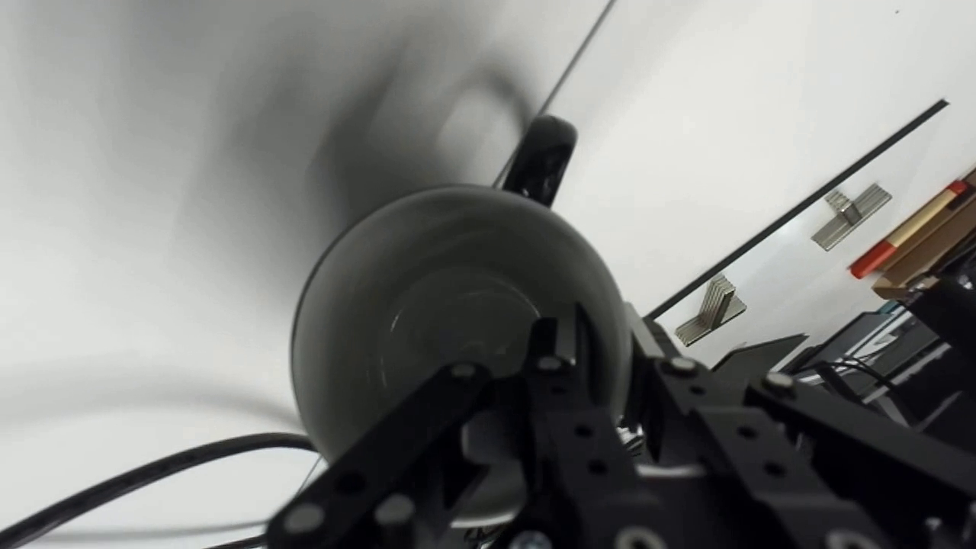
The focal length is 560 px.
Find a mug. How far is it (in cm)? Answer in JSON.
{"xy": [462, 261], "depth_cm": 17.3}
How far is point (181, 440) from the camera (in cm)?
25.0
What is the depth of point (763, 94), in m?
0.276
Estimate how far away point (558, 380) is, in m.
0.120
